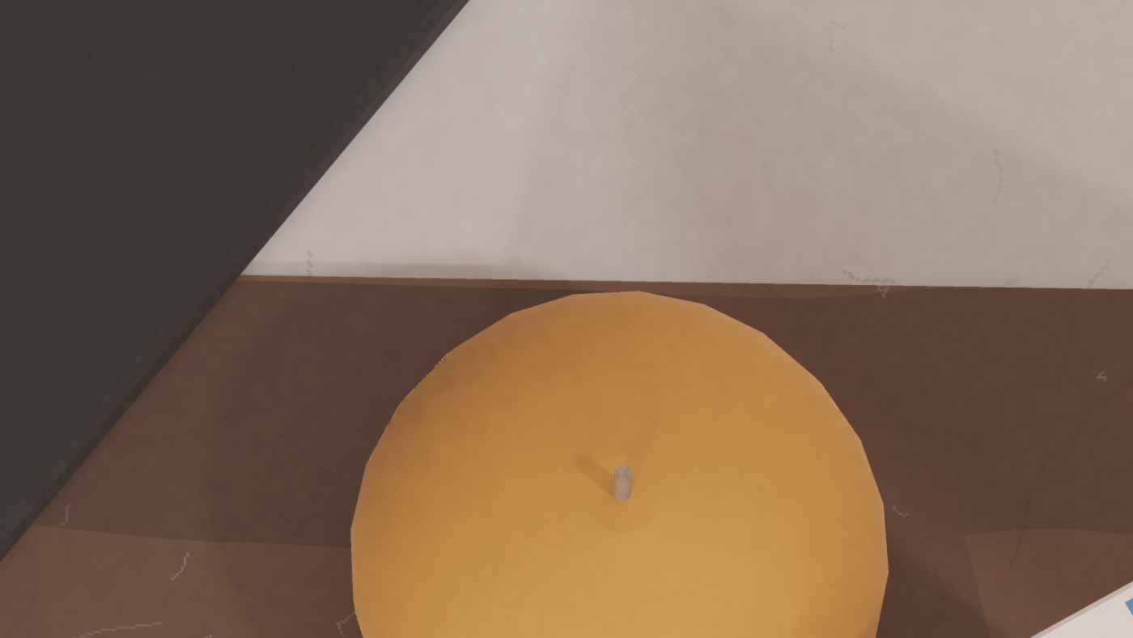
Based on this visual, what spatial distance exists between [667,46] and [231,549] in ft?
0.359

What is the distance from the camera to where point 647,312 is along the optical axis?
70.3cm

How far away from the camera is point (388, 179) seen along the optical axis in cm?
77.5

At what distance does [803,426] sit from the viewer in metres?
0.696

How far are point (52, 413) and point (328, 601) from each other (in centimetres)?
5.2

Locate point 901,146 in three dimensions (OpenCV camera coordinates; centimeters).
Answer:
(5.4, -2.8, 77.7)

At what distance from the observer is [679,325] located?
2.299 ft

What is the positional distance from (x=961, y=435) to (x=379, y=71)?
0.110 m

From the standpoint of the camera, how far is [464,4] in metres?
0.780

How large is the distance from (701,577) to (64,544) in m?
0.123

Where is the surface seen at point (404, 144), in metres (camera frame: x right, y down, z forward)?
(-0.026, -0.028, 0.777)

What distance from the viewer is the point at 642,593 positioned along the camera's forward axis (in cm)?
67.9

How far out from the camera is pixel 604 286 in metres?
0.768

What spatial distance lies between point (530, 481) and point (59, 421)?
10.0cm

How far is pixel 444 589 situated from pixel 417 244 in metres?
0.099

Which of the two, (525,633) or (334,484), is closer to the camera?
(525,633)

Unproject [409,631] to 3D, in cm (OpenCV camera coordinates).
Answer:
(-2.3, 4.5, 69.3)

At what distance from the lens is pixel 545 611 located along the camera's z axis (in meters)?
0.680

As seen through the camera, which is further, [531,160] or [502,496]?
[531,160]

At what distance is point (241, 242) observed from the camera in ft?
2.495

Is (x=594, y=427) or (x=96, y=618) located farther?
(x=96, y=618)
